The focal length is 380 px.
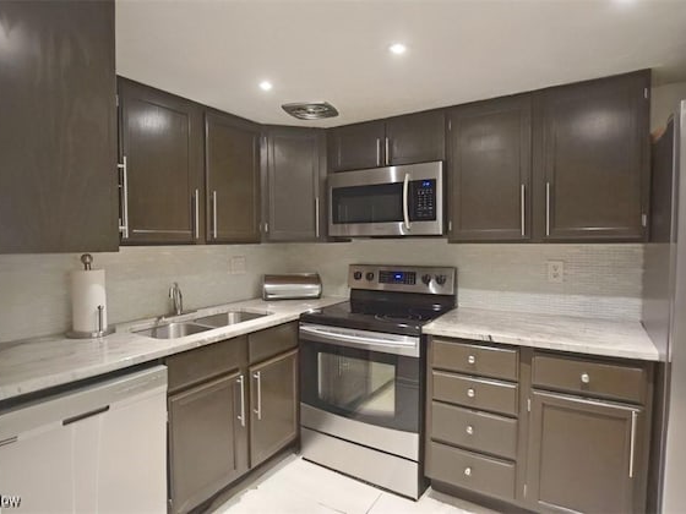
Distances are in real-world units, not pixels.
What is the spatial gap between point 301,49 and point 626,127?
4.95 ft

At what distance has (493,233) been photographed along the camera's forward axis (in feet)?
6.88

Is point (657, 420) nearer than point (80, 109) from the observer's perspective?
No

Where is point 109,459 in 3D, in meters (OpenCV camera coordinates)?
(-0.86, 0.74, 1.41)

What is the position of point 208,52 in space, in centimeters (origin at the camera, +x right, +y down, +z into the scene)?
(-54, -83, 155)

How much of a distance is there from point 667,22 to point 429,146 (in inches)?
44.2

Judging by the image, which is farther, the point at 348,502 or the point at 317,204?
the point at 317,204

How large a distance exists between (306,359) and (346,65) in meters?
1.61

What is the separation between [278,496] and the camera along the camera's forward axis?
6.73 feet

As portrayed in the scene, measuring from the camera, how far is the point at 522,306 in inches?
91.4

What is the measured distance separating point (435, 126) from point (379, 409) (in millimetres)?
1636

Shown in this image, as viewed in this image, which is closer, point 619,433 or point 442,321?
point 619,433

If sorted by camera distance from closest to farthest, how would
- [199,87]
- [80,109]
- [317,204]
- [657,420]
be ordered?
[80,109], [657,420], [199,87], [317,204]

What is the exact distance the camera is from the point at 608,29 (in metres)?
1.39

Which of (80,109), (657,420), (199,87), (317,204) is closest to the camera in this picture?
(80,109)

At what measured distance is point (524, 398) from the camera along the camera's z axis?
1779mm

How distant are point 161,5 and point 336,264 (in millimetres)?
2023

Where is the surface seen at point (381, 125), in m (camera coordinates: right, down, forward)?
(0.24, -0.82, 2.40)

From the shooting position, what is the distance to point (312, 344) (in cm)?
231

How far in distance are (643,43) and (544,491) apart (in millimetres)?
1935

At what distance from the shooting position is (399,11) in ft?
4.22

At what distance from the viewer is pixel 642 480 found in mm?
1564

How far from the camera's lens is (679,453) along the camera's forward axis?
1384mm
